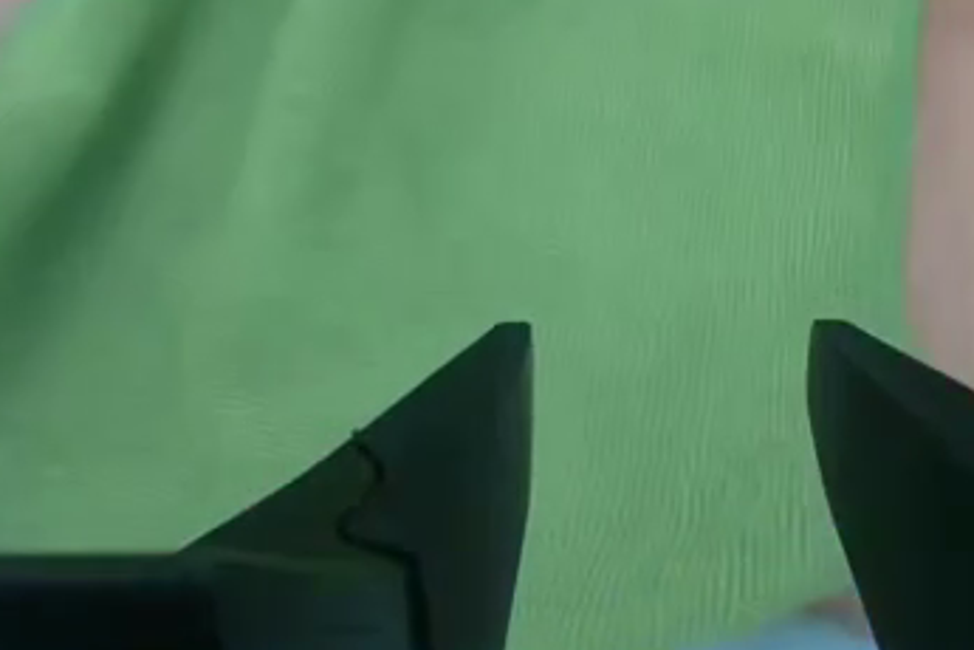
Does the green towel near (450, 69) appear on the left or right relative to the tool tip? Left.
Give me the depth of the green towel near (450, 69). [mm] 237 millimeters.
What's the gripper-frame vertical offset between the gripper's line and the green towel near (450, 69) (mm)? Up by 8 millimeters.
